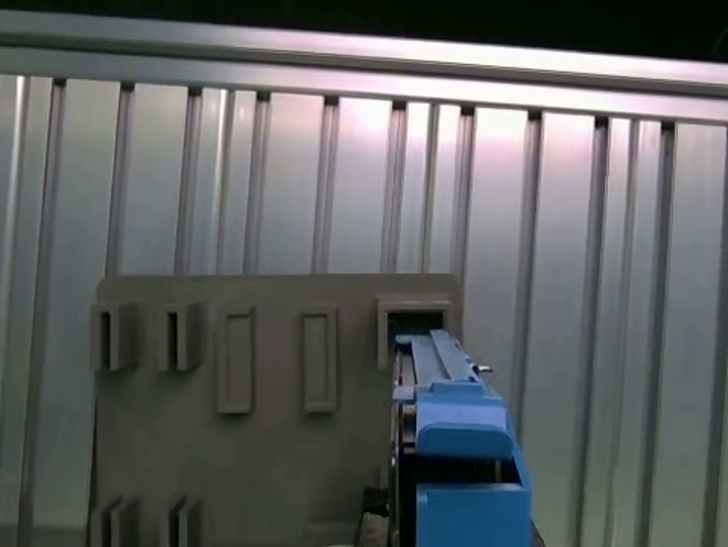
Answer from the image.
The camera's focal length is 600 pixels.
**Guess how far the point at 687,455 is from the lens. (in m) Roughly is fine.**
approximately 0.34 meters

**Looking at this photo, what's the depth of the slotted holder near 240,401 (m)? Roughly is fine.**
approximately 0.34 meters

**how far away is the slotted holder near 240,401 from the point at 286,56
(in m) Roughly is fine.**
approximately 0.20 meters

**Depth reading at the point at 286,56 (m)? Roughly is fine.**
approximately 0.35 meters

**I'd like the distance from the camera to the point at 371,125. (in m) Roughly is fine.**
approximately 0.35 meters

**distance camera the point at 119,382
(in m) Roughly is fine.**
approximately 0.35 meters

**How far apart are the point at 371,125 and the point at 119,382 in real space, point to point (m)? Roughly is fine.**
approximately 0.21 meters

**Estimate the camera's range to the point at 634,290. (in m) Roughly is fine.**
approximately 0.34 meters

